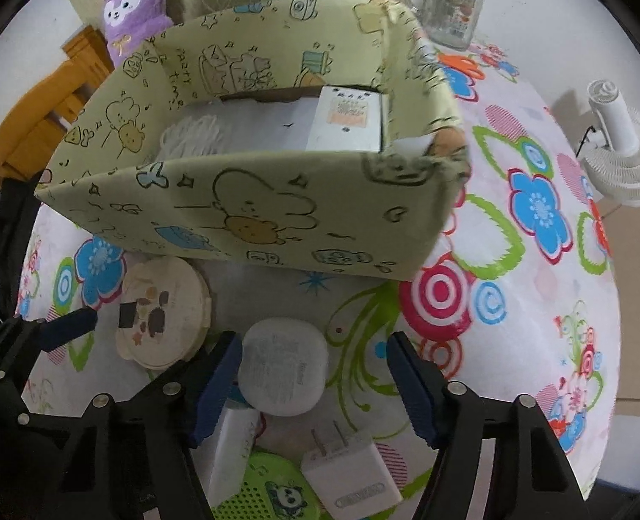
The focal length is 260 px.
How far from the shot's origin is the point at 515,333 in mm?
133

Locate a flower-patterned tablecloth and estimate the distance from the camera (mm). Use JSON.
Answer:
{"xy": [527, 276], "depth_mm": 144}

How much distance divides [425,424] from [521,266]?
14.4 cm

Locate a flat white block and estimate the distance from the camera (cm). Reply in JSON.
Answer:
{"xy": [231, 454], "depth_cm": 9.1}

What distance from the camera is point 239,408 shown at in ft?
0.34

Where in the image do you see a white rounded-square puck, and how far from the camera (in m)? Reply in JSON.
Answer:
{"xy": [284, 371], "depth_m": 0.122}

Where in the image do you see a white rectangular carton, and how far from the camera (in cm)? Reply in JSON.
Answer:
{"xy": [345, 119], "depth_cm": 15.3}

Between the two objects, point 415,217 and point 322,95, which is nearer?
point 415,217

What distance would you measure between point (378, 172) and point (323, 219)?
25 mm

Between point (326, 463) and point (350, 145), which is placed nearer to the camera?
point (326, 463)

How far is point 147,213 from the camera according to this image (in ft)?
0.27

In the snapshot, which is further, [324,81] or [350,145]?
[324,81]

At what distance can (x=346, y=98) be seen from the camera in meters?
0.16

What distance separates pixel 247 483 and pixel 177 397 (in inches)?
3.94

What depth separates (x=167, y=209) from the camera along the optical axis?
78mm

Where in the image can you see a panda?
(273, 493)

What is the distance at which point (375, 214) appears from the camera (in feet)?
0.23

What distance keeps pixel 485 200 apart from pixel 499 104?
154mm

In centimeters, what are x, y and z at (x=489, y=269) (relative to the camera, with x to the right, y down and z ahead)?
(11.3, 0.5, 14.7)

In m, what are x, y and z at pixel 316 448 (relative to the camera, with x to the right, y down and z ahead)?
(-0.001, 0.108, 0.122)

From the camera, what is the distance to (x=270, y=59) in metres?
0.15

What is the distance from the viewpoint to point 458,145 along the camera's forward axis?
0.06 m
